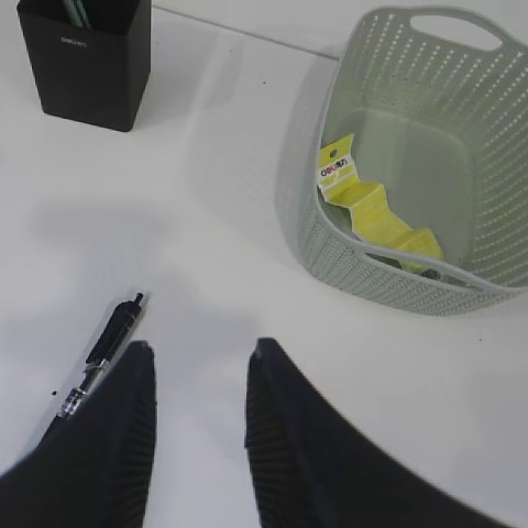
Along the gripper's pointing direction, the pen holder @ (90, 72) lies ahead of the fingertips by 0.30 m.
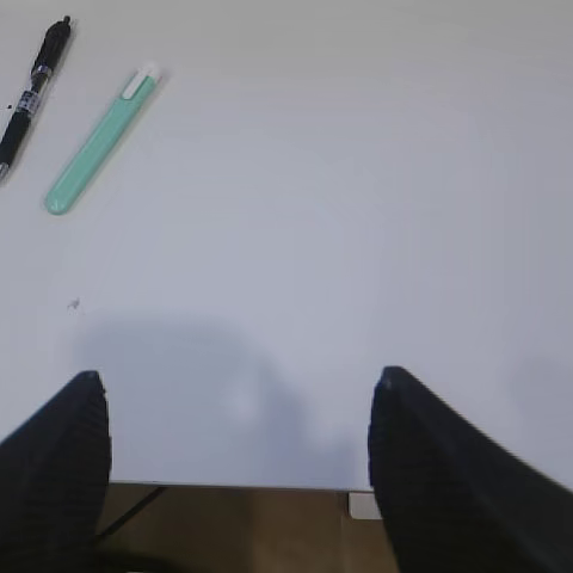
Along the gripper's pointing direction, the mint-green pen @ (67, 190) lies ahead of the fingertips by 0.26 m.
